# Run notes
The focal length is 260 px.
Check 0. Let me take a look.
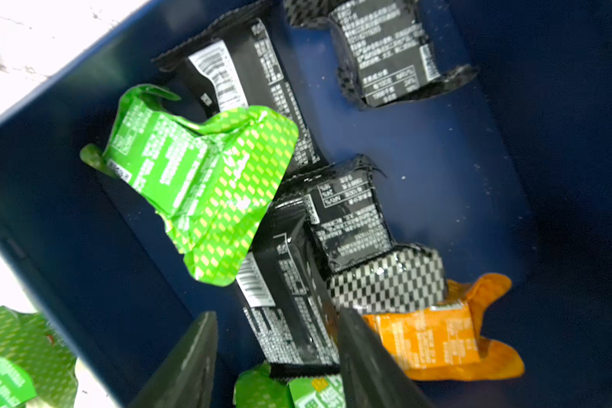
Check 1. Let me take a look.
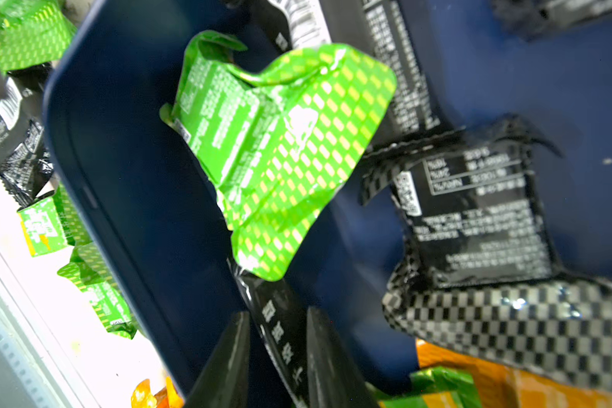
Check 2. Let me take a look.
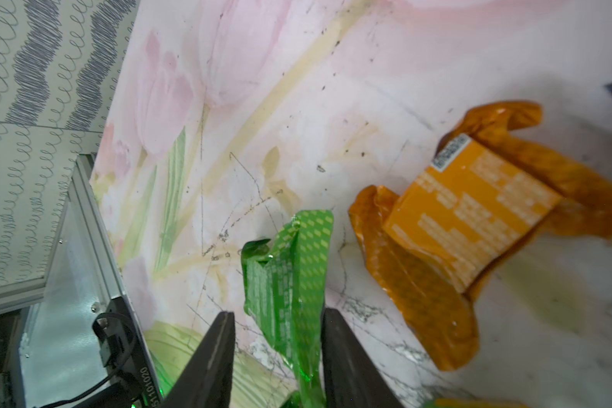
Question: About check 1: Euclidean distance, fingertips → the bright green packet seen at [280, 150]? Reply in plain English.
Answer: Close to 6.1 centimetres.

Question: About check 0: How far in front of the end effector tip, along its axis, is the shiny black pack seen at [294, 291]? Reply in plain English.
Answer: About 1.7 centimetres.

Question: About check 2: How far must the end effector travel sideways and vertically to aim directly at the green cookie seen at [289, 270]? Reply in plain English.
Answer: Move 0.6 centimetres to the right and 0.4 centimetres up.

